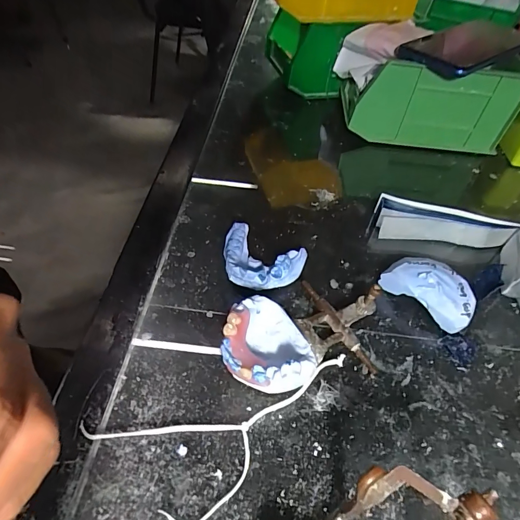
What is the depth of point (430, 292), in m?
0.254
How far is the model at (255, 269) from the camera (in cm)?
27.6
